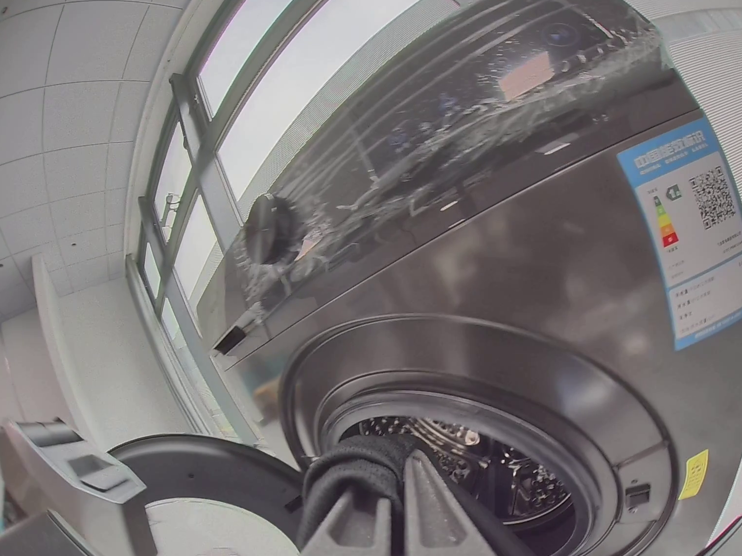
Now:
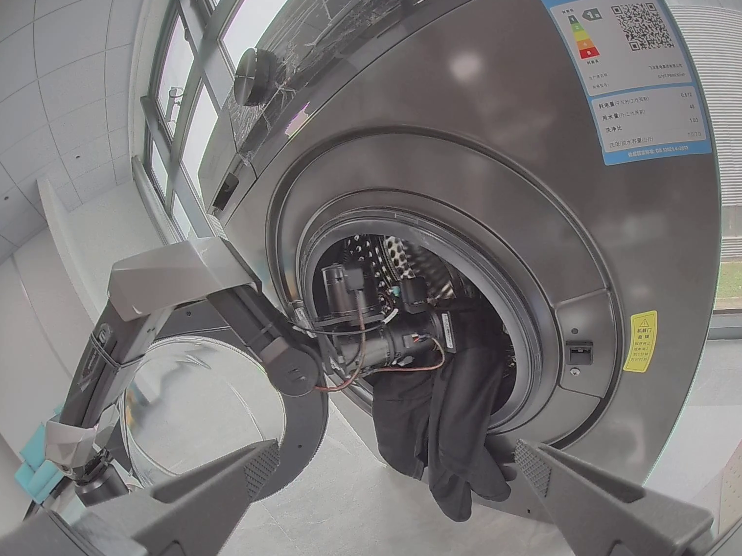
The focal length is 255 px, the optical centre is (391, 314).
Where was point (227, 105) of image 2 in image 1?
[233, 248]
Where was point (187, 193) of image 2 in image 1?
[178, 301]
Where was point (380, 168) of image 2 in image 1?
[425, 352]
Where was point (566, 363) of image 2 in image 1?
[625, 505]
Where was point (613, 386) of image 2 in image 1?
[667, 512]
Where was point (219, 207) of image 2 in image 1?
[221, 351]
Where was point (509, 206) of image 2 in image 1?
[574, 390]
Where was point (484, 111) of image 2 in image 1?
[553, 304]
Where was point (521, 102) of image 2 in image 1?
[594, 294]
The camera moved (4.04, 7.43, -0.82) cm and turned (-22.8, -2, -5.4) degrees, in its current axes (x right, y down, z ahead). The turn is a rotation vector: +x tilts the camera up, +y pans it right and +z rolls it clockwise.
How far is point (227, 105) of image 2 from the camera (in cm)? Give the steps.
Match in image 1: (233, 248)
Lens distortion: too large to triangulate
Estimated depth ≈ 22.4 cm
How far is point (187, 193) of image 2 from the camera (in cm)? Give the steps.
Match in image 1: (178, 301)
Lens distortion: too large to triangulate
Estimated depth ≈ 197.4 cm
